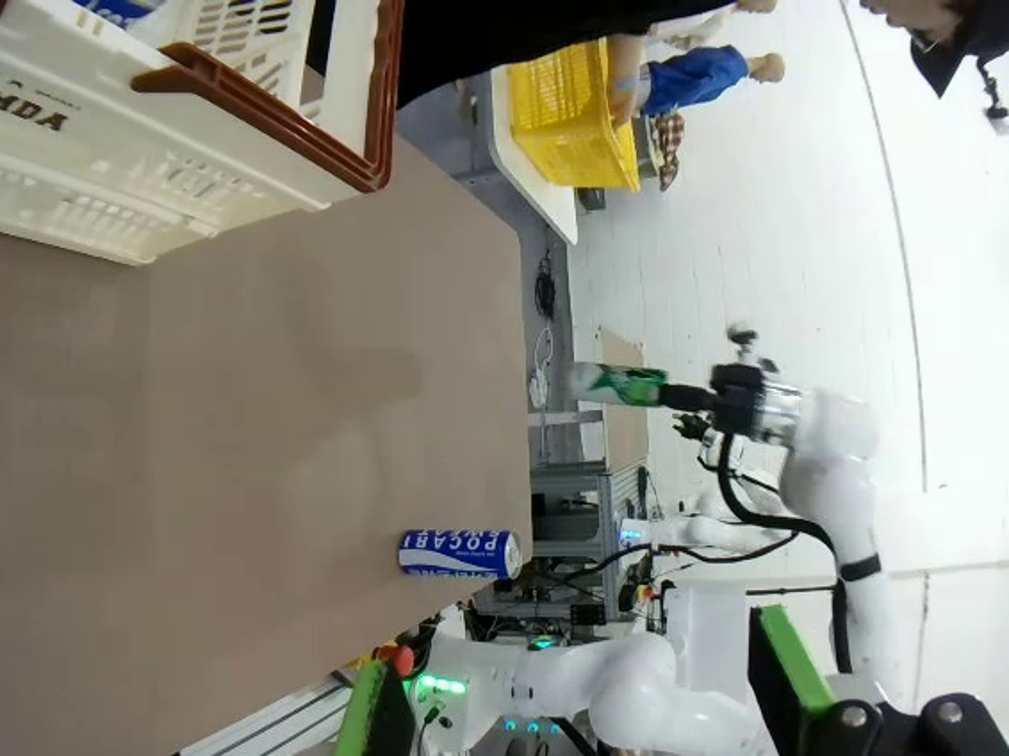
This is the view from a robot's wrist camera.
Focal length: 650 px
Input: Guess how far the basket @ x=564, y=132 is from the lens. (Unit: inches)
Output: Close to 43.8 in.
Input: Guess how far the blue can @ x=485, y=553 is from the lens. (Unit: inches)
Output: Close to 26.5 in.
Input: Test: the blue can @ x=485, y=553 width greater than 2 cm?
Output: Yes
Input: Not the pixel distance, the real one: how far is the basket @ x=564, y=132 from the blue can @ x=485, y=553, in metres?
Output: roughly 0.825 m
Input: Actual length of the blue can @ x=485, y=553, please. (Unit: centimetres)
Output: About 13.5 cm.
